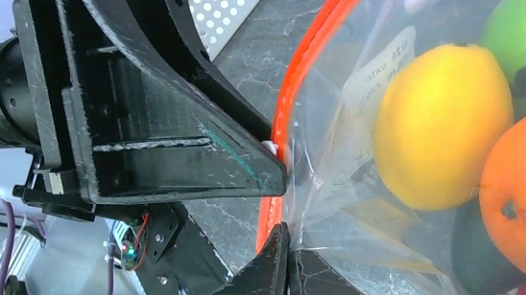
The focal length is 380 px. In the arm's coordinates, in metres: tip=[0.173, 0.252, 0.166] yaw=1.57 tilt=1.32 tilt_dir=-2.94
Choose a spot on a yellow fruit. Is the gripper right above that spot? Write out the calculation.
Yellow fruit: pixel (445, 110)
Spot straight below the gripper: (426, 269)
Error right in the image ~ 0.053 m
Error up in the image ~ 0.059 m
Image right, in the arm's axes = (cos(yaw), sin(yaw)) = (cos(1.57), sin(1.57)) = (0.001, 1.000)
Image up, in the arm's axes = (-sin(yaw), cos(yaw)) = (-1.000, 0.001)
Move = error right * image right + error up * image up = 0.053 * (0.001, 1.000) + 0.059 * (-1.000, 0.001) = (-0.059, 0.053) m
Target = tip + move = (0.173, 0.252) + (-0.059, 0.053) = (0.114, 0.305) m
Length of the move = sqrt((-0.059)**2 + 0.053**2) = 0.079 m
Lined up (within 0.02 m)? 0.079 >= 0.02, so no
